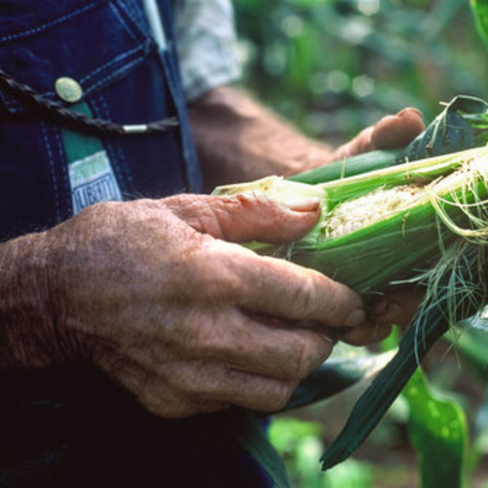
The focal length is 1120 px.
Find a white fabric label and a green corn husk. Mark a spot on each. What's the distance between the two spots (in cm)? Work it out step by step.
White fabric label: at (92, 181), depth: about 63.7 cm
Green corn husk: at (462, 214), depth: about 55.1 cm
Difference across the image: about 20.4 cm
Depth difference = 63.7 - 55.1 = 8.6 cm
Total distance = sqrt(difference across the image^2 + depth difference^2) = sqrt(20.4^2 + 8.6^2) = 22.1 cm
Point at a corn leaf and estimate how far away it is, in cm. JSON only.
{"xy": [395, 376], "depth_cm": 56.1}
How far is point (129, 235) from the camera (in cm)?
52.1
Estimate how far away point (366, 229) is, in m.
0.561
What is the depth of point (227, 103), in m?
0.800
